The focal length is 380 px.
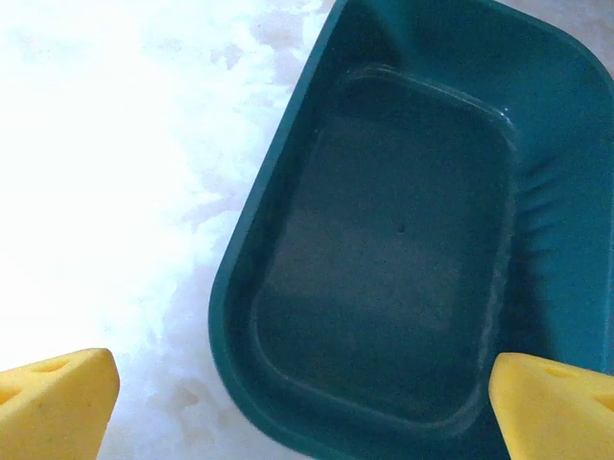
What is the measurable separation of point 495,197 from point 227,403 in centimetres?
20.3

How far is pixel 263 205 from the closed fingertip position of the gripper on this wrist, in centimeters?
9.2

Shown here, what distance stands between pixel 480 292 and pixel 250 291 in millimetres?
134

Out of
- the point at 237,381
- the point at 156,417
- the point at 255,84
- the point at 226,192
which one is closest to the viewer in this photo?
the point at 237,381

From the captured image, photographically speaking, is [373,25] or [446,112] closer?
[373,25]

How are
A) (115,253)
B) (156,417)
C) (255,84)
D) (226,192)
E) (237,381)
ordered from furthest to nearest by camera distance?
(255,84) → (226,192) → (115,253) → (156,417) → (237,381)

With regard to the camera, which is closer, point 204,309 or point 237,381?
point 237,381

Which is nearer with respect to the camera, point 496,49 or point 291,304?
point 291,304

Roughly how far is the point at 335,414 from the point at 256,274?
0.08m

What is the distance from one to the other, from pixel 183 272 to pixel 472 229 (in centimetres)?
17.4

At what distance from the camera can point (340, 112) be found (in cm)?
24.6

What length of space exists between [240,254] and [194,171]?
0.10 metres

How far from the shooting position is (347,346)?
0.664 ft

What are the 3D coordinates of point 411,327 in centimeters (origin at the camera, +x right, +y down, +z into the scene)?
(6.2, 5.3, 21.0)

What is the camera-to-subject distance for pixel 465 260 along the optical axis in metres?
0.23

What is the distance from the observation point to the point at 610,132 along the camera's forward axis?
0.19 m

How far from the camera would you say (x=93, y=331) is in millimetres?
188

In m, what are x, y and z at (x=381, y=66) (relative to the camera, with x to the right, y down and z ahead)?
(0.055, -0.115, 0.258)

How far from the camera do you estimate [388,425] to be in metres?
0.19

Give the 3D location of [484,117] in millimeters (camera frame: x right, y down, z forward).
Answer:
(127, -80, 260)

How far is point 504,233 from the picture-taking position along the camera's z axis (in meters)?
0.23

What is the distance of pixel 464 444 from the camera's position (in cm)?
18.2

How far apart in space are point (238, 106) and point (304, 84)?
0.241 feet

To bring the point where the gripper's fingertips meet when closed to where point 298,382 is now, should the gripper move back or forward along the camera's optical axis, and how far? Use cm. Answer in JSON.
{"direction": "forward", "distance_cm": 9.7}

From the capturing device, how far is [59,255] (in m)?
0.20

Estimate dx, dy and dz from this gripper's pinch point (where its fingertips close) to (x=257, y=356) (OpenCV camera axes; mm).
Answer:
(-23, 28, 97)

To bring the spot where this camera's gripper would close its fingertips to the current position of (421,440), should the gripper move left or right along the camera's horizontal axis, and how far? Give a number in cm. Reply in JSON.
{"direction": "right", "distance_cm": 5.9}
